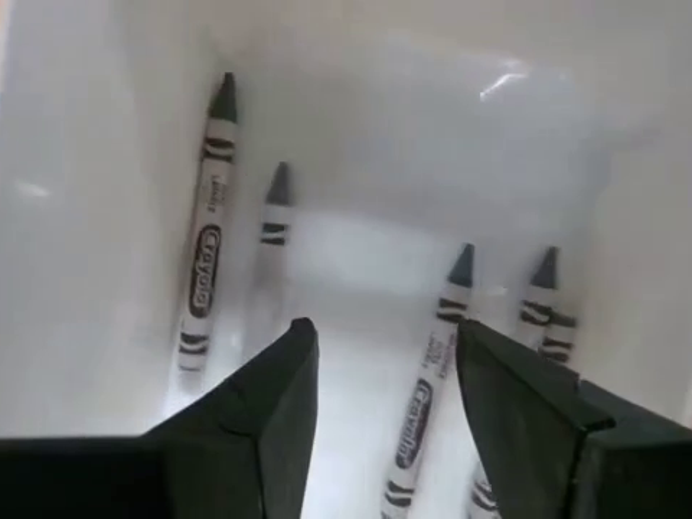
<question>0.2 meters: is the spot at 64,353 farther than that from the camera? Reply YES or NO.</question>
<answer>NO</answer>
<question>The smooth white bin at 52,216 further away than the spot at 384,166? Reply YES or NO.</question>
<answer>NO</answer>
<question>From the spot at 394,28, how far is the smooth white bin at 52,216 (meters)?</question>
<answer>0.108</answer>
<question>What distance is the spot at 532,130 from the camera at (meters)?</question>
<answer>0.139</answer>
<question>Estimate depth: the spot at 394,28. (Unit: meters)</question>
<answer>0.141</answer>
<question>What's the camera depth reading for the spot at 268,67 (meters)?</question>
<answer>0.145</answer>
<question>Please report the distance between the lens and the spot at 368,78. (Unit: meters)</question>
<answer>0.144</answer>
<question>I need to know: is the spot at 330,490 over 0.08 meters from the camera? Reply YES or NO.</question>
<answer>YES</answer>
